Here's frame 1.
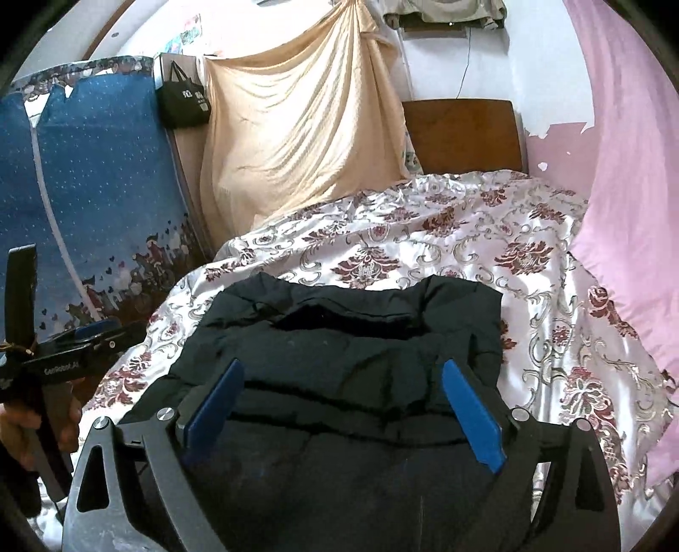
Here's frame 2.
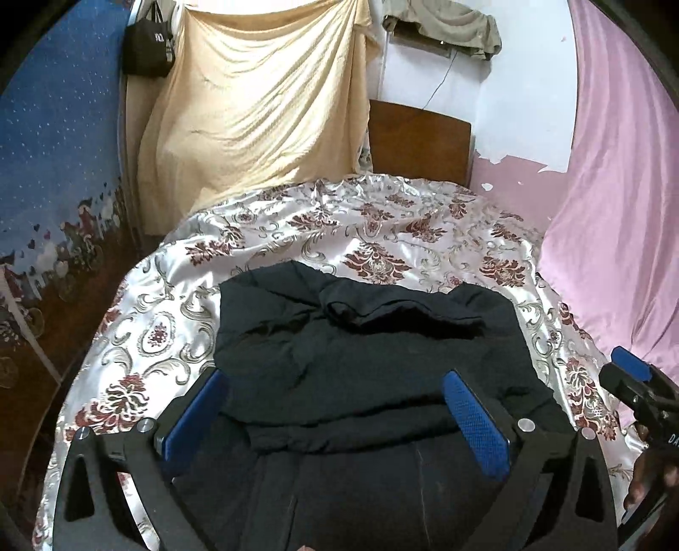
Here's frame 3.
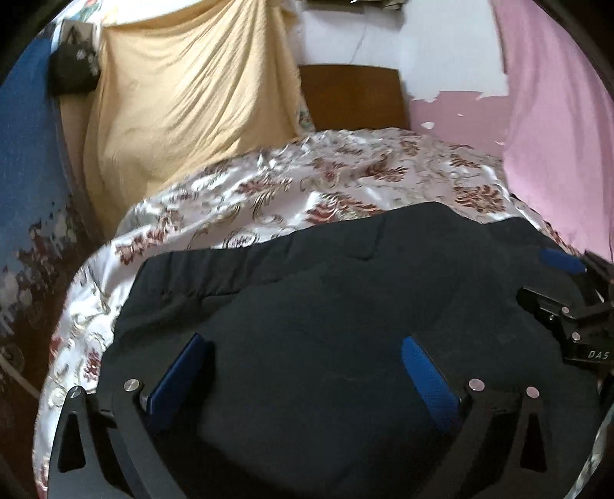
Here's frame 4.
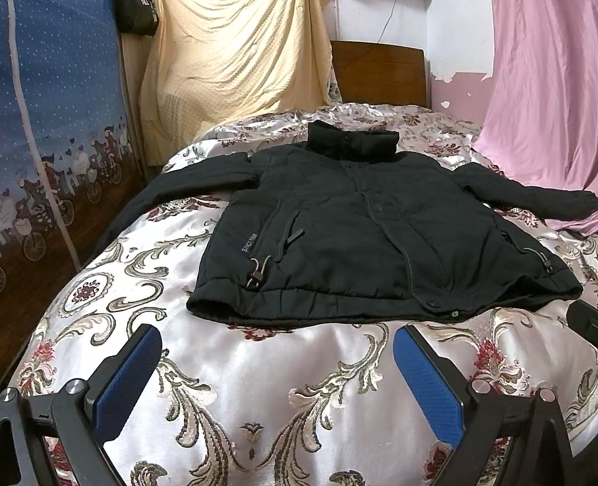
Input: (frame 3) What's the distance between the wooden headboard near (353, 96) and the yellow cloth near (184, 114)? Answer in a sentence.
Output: Measured in 3D, the distance from the wooden headboard near (353, 96) to the yellow cloth near (184, 114) is 102.8 cm.
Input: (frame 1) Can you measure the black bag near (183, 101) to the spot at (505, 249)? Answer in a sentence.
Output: Measured in 3D, the distance from the black bag near (183, 101) to the spot at (505, 249) is 158.5 cm.
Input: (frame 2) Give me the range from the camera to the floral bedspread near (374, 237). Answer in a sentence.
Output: The distance from the camera to the floral bedspread near (374, 237) is 71.0 cm.
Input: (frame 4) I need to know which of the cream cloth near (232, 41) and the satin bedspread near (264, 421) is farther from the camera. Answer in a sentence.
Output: Comparing how far the cream cloth near (232, 41) and the satin bedspread near (264, 421) are from the camera, the farther is the cream cloth.
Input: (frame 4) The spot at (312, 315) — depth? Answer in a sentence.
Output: Along the camera's viewing axis, the spot at (312, 315) is 23.2 cm out.
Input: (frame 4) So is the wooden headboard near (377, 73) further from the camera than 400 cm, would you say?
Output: No.
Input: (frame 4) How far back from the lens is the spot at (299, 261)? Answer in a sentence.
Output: The spot at (299, 261) lies at roughly 29.3 cm from the camera.
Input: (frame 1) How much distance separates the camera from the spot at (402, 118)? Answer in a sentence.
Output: Along the camera's viewing axis, the spot at (402, 118) is 127.2 cm out.
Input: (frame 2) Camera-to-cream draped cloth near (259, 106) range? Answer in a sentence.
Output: The cream draped cloth near (259, 106) lies at roughly 95.9 cm from the camera.
